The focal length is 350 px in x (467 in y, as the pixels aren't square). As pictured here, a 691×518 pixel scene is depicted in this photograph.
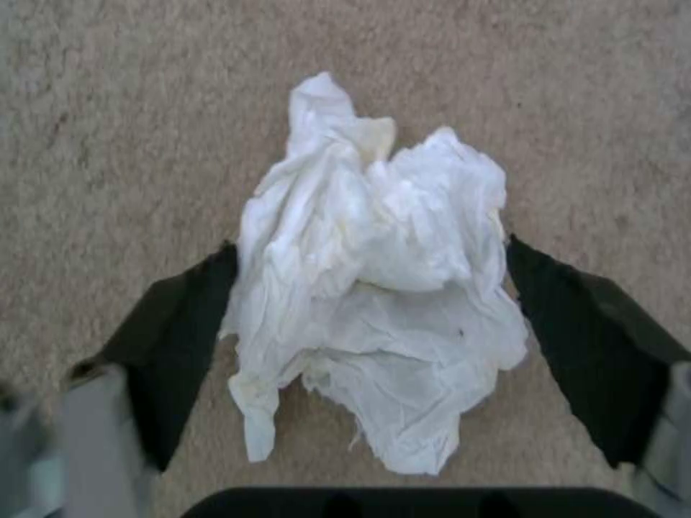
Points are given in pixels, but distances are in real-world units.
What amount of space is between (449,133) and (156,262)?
0.117 metres

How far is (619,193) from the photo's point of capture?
5.68 inches

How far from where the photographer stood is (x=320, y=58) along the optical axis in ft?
0.472

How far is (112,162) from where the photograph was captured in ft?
0.450

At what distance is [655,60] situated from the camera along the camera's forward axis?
14.9 cm

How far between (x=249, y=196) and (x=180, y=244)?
0.030 m

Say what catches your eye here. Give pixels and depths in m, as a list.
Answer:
- crumpled white tissue (374, 287): 0.126 m

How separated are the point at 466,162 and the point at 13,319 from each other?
174mm

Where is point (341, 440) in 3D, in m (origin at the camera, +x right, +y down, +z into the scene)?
(-0.002, 0.053, 0.132)

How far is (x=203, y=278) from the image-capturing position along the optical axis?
0.336ft

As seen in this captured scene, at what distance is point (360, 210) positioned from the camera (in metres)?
0.115

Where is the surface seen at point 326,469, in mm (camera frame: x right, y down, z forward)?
(-7, 61, 132)

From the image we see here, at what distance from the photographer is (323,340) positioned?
12.4cm

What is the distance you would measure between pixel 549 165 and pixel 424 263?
2.81 inches

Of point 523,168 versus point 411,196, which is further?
point 523,168

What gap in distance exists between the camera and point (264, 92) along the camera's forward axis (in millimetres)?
142
